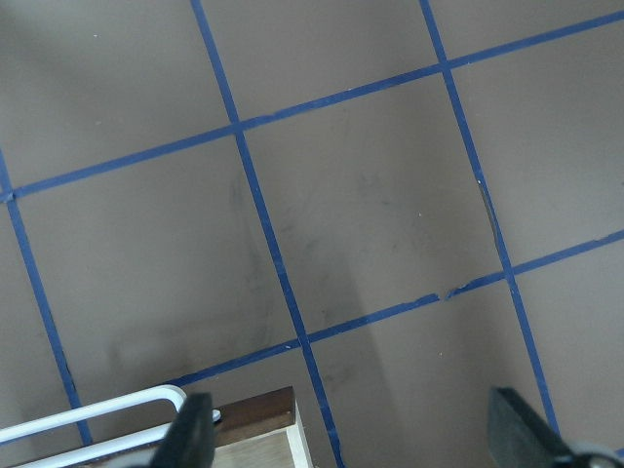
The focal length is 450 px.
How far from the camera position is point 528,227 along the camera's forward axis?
0.503m

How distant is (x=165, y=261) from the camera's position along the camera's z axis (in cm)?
47.2

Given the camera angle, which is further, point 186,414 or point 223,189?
point 223,189

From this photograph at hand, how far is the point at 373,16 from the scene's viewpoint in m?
0.490

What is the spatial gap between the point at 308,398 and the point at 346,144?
0.276 metres

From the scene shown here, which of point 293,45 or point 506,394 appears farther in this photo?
point 293,45

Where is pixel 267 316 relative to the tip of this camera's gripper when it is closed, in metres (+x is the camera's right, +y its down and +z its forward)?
(-0.064, 0.031, 0.321)

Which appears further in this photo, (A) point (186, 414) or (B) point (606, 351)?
(B) point (606, 351)

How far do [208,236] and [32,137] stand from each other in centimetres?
20.5

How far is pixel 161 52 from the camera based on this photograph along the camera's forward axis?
0.472 m

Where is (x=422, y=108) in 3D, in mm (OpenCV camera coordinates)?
(115, -134, 493)

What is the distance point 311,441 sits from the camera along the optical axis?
0.484 metres

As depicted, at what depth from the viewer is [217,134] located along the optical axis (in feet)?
1.564

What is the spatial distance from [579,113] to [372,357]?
14.12 inches

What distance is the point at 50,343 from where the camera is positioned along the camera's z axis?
46.3 centimetres

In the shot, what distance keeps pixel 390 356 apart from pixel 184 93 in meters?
0.357

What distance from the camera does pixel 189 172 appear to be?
0.474 meters

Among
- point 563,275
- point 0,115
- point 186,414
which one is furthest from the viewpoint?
point 563,275

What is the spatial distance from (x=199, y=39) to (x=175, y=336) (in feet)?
1.031

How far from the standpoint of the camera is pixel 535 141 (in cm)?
50.3

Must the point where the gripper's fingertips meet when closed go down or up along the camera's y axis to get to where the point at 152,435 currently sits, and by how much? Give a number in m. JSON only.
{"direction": "down", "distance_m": 0.088}

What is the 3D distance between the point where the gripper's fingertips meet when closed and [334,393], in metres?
0.346

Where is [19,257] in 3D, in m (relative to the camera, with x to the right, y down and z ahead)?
(-0.306, 0.027, 0.461)

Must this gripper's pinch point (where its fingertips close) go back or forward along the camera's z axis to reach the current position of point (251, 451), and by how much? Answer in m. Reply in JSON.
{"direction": "forward", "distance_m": 0.184}

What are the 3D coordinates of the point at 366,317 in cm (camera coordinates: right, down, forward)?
(5.3, 9.3, 48.9)

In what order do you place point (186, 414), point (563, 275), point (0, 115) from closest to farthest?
point (186, 414) → point (0, 115) → point (563, 275)

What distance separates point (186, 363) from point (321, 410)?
152mm
